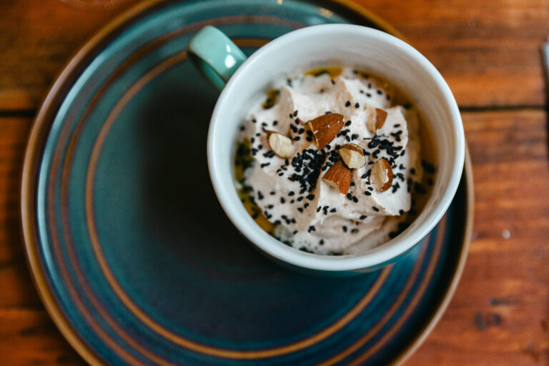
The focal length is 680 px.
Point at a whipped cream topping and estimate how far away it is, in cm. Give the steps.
Pixel: (309, 164)
Edge pixels: (332, 253), (333, 78)
Span in the image = √((333 − 332)² + (253 − 78)²) = 175 px
True span ≈ 6.8 cm
Distance = focal length × true span ÷ span in the image = 680 × 6.8 ÷ 175 = 26.4 cm
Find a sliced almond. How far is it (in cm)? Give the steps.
Pixel: (326, 129)
Edge pixels: (314, 141), (339, 114)
Span in the image = √((339 − 314)² + (141 − 114)²) = 37 px
True span ≈ 1.4 cm
Distance = focal length × true span ÷ span in the image = 680 × 1.4 ÷ 37 = 25.7 cm
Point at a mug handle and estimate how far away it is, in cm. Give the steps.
Pixel: (214, 55)
Edge pixels: (197, 33), (230, 76)
Span in the image = √((230 − 197)² + (76 − 33)²) = 54 px
True span ≈ 2.0 cm
Distance = focal length × true span ÷ span in the image = 680 × 2.0 ÷ 54 = 25.2 cm
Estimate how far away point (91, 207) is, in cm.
28.6
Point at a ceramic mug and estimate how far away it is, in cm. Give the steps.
Pixel: (305, 58)
Edge pixels: (187, 50), (457, 181)
Span in the image = √((457 − 187)² + (181 − 50)²) = 300 px
True span ≈ 11.2 cm
Distance = focal length × true span ÷ span in the image = 680 × 11.2 ÷ 300 = 25.4 cm
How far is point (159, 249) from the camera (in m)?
0.285
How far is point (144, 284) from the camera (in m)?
0.283
